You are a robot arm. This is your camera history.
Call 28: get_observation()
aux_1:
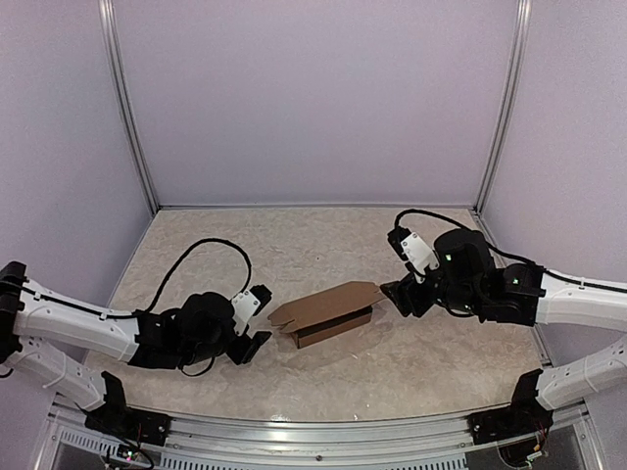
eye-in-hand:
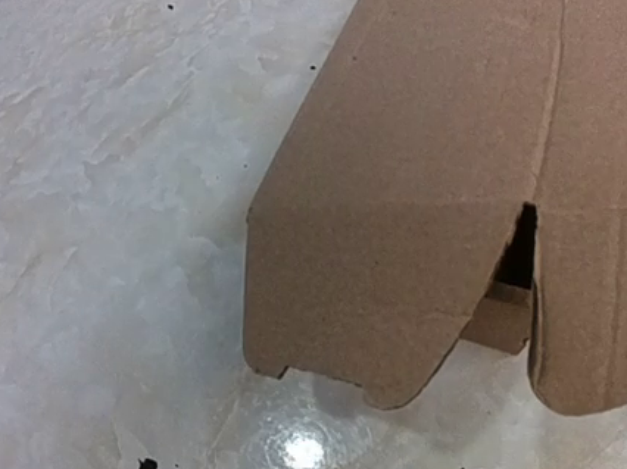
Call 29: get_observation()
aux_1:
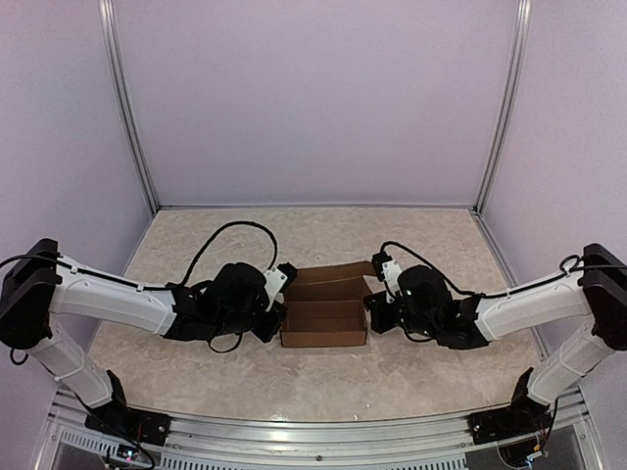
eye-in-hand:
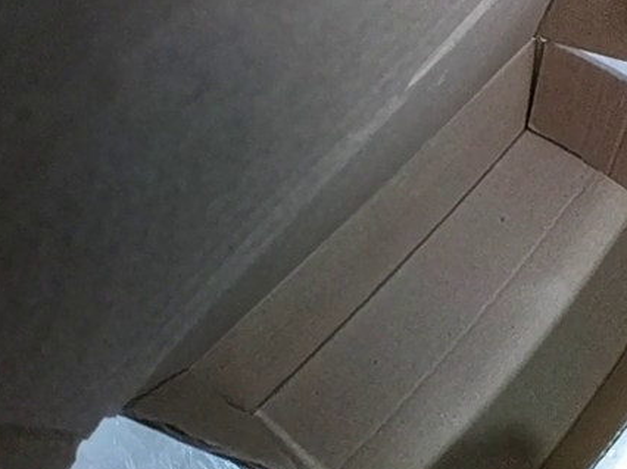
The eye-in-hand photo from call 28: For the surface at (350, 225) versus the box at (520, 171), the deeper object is the surface at (350, 225).
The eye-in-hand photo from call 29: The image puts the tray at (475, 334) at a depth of 18.0 centimeters.
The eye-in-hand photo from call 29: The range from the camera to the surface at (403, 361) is 18.0 centimeters.
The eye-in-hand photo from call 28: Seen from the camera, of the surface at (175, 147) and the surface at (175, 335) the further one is the surface at (175, 147).
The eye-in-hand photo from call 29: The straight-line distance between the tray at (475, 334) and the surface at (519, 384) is 2.4 centimeters.
